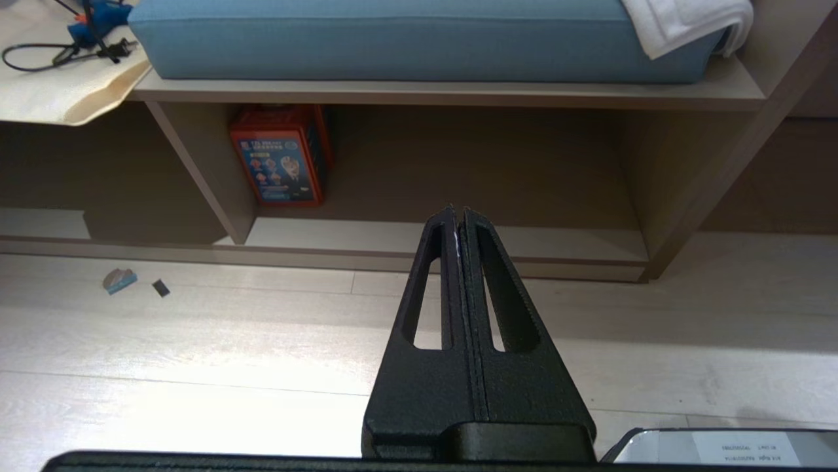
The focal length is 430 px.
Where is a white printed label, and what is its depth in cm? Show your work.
Position in the image: (728, 448)
Edges: (696, 447), (792, 449)
Size in the image = √((792 - 696)² + (449 - 447)²) = 96 px
Real size ≈ 9.8 cm
Depth = focal length · real size / size in the image = 430 · 9.8 / 96 = 43.9 cm
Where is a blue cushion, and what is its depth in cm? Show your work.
Position in the image: (292, 40)
Edges: (137, 36), (717, 42)
Size in the image = √((717 - 137)² + (42 - 36)²) = 580 px
Real size ≈ 69.1 cm
Depth = focal length · real size / size in the image = 430 · 69.1 / 580 = 51.2 cm
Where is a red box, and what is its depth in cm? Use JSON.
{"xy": [275, 132], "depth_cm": 74.8}
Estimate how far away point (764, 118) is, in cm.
52.9
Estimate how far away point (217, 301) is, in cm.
84.4
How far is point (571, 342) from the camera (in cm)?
77.8
